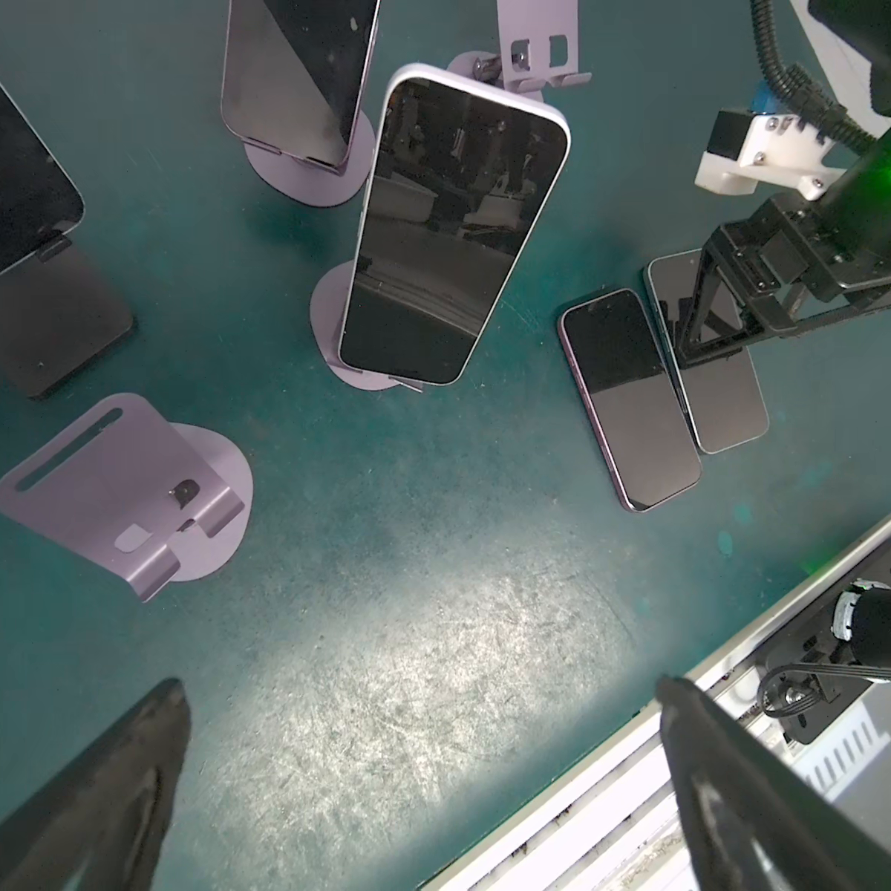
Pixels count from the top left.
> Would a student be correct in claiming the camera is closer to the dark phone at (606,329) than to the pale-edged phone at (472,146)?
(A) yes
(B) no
(B)
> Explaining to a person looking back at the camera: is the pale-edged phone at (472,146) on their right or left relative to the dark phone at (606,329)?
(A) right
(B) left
(A)
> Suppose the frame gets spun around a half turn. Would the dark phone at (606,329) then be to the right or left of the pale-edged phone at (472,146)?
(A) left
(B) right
(A)
